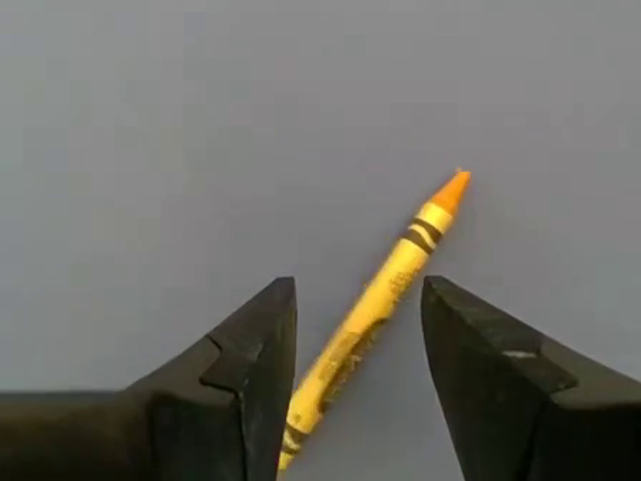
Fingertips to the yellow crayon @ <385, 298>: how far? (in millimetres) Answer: 12 mm
